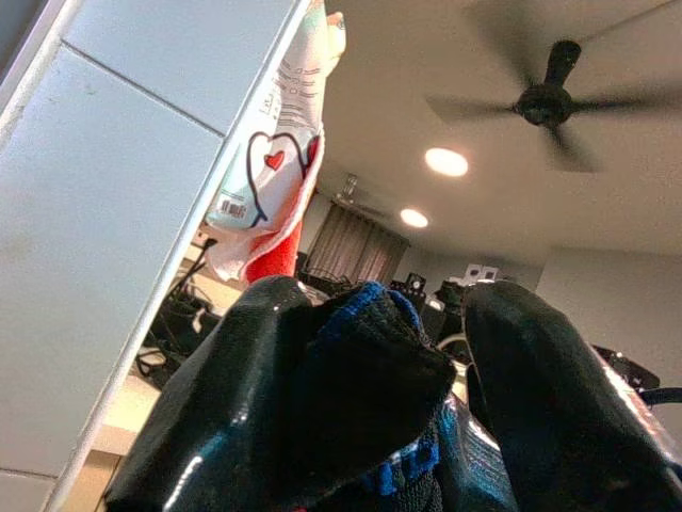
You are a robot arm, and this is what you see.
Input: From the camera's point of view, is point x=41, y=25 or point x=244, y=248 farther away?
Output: Point x=244, y=248
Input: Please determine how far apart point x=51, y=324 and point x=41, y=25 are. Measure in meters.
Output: Around 0.204 metres
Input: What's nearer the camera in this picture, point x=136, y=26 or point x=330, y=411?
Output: Point x=330, y=411
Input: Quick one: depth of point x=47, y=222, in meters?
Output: Around 0.299 metres
